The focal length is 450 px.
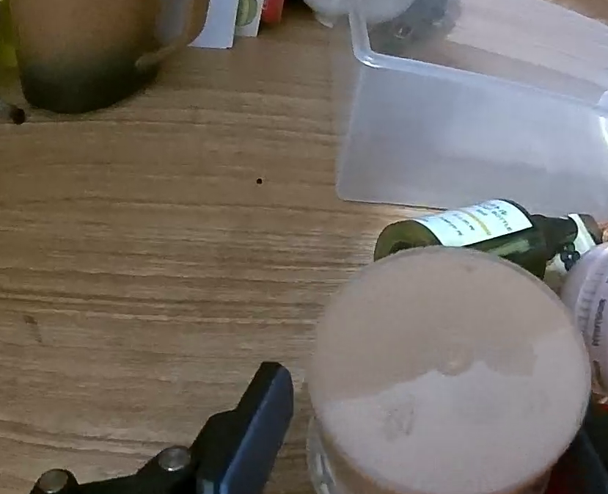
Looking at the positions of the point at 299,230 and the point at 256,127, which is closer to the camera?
the point at 299,230

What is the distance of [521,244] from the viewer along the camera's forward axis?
144 millimetres

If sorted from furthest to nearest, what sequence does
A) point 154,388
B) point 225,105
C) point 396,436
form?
point 225,105 > point 154,388 > point 396,436

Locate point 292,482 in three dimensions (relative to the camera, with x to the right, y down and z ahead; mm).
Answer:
(-7, 70, 123)

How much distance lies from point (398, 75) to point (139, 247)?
0.115 metres

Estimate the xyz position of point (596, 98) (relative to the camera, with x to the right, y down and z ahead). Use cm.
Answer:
(24.1, -13.1, 31.0)

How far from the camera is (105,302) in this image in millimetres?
154

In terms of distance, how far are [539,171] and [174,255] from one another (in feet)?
0.525

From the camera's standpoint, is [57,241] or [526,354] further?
[57,241]

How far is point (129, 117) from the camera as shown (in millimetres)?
219

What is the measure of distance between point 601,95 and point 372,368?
36.1cm

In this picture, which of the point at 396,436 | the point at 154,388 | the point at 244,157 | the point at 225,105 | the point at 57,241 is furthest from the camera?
the point at 225,105

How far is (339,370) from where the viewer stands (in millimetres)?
79

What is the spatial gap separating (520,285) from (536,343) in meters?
0.013

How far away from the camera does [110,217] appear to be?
17.8 centimetres

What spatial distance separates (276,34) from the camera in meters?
0.295

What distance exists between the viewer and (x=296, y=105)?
0.800 ft

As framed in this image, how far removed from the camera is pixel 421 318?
0.083m

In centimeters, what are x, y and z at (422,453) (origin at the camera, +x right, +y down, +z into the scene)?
(1.9, 3.5, 6.9)

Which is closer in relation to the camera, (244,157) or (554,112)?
(554,112)

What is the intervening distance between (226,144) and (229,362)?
0.362 ft

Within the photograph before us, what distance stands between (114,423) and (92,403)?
10 millimetres

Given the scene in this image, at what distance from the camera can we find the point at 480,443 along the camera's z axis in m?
0.068
